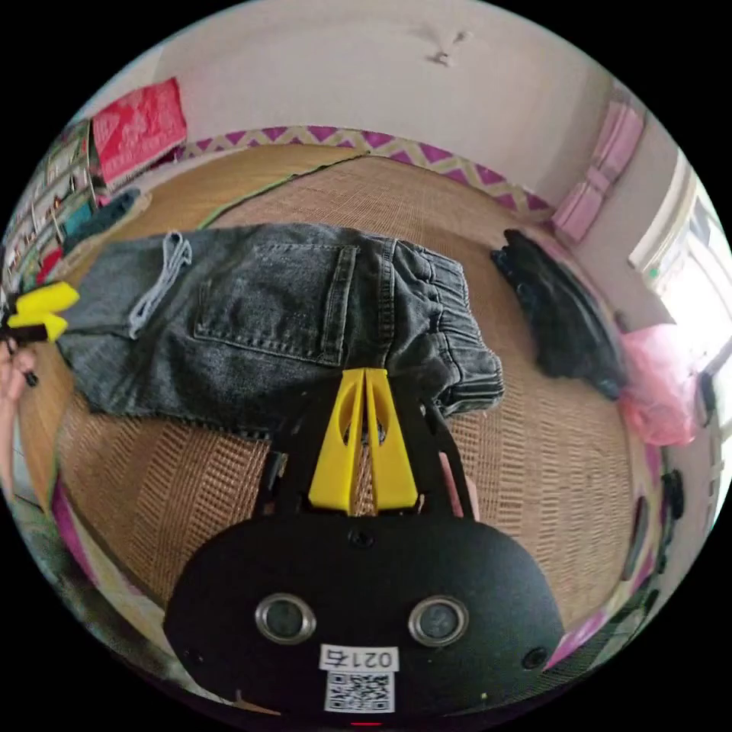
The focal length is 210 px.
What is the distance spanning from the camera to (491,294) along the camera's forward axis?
0.996 feet

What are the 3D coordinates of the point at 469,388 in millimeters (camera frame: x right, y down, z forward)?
(82, 13, 165)

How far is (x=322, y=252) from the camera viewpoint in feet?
0.73

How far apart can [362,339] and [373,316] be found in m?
0.02

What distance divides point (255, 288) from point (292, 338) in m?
0.07

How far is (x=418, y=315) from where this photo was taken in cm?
18.0

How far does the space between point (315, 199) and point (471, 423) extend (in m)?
0.50

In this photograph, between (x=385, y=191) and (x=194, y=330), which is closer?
(x=194, y=330)

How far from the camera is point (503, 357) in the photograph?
0.785ft

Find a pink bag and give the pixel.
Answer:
[659,389]

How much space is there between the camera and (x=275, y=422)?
14.3 cm

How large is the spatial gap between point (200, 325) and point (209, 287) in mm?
55

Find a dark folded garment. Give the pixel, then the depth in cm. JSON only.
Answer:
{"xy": [560, 320], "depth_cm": 23.0}

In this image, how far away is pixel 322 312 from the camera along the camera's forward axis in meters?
0.18

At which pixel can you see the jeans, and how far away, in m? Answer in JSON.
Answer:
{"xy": [274, 305], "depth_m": 0.180}

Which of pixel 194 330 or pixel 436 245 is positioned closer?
pixel 194 330

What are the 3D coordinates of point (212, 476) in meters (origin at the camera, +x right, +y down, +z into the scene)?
(-0.121, 0.079, 0.128)

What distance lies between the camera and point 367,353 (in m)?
0.17

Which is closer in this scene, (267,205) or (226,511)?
(226,511)

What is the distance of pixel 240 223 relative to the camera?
0.908ft
